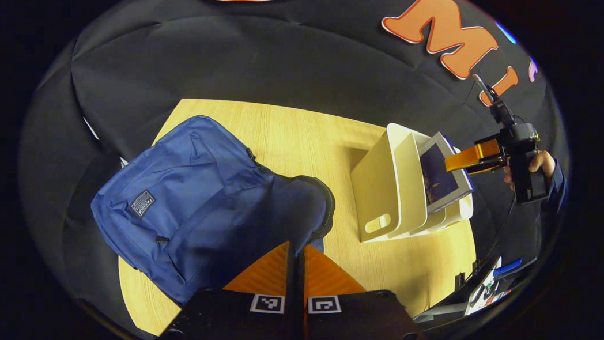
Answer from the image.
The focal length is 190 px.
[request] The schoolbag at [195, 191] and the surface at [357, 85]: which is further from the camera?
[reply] surface at [357, 85]
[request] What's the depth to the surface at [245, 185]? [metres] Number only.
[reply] 0.317
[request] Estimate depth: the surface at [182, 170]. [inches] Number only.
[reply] 10.6
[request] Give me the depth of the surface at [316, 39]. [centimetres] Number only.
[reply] 32.9
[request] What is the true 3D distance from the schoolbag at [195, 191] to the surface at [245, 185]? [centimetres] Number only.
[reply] 9.2
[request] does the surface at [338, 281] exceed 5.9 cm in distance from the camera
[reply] Yes.
